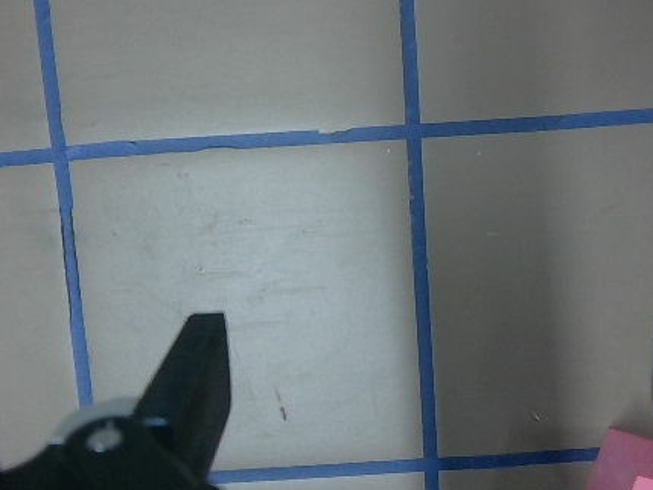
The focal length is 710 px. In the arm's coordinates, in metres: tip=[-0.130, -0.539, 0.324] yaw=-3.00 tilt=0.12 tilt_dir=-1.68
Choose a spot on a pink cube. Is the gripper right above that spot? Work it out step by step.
Pink cube: at (643, 478)
Spot straight below the gripper: (404, 169)
Offset right in the image ≈ 0.144 m
Offset up in the image ≈ -0.188 m
Image right, in the arm's axes = (cos(yaw), sin(yaw)) = (cos(-3.00), sin(-3.00)) = (-0.990, -0.141)
Image up, in the arm's axes = (-sin(yaw), cos(yaw)) = (0.141, -0.990)
Move = offset right × image right + offset up × image up = 0.144 × (-0.990, -0.141) + (-0.188) × (0.141, -0.990) = (-0.169, 0.166) m
New position = tip + move = (-0.130, -0.539) + (-0.169, 0.166) = (-0.299, -0.373) m
Length of the move = √((-0.169)² + 0.166²) = 0.237 m
Lined up (within 0.02 m)? 0.237 ≥ 0.02, so no
